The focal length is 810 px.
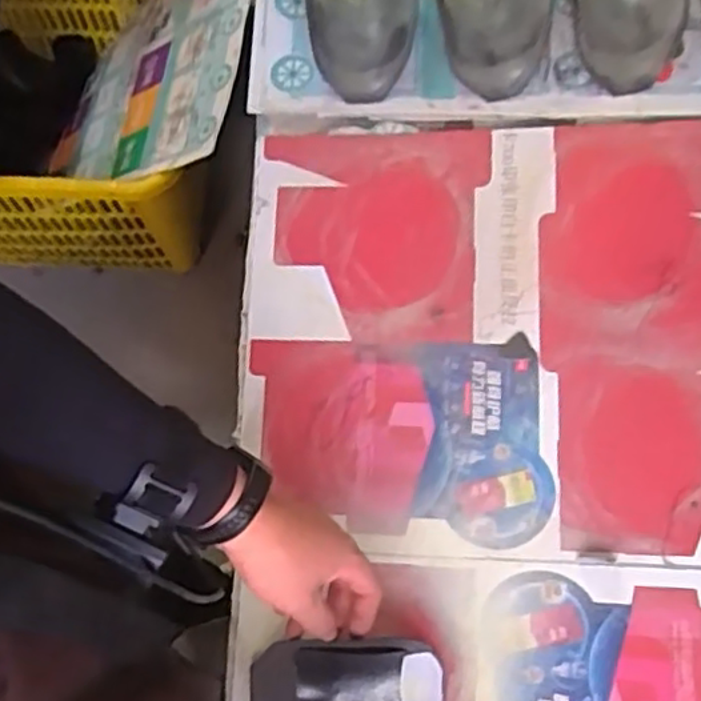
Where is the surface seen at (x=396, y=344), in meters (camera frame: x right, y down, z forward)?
(0.039, -0.001, 0.720)

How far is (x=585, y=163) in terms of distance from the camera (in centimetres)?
79.0

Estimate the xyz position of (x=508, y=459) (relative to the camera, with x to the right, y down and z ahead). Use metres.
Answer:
(0.133, 0.095, 0.683)

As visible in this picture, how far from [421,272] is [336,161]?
13.8 centimetres

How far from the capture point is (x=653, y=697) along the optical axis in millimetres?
611

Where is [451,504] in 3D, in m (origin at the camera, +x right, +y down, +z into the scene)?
(0.084, 0.133, 0.674)

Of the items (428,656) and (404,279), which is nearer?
(428,656)

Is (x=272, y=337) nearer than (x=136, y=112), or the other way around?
(x=272, y=337)

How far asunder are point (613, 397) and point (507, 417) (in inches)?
3.62

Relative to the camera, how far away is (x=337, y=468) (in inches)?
27.07

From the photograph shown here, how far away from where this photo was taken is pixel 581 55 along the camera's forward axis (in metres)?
0.84

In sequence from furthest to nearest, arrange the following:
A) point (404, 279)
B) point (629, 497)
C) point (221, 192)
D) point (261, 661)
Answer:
point (221, 192) → point (404, 279) → point (629, 497) → point (261, 661)

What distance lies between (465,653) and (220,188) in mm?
930

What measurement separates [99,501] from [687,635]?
1.548 feet

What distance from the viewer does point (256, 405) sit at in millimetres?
711

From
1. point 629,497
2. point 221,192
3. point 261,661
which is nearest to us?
point 261,661

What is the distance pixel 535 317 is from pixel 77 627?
0.48 m

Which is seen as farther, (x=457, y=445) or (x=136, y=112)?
(x=136, y=112)

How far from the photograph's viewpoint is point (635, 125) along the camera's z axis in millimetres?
799

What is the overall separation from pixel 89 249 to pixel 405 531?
1.05 metres

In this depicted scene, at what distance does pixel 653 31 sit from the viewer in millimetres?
822

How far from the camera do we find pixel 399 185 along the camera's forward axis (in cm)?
78.2

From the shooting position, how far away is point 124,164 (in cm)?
134.1
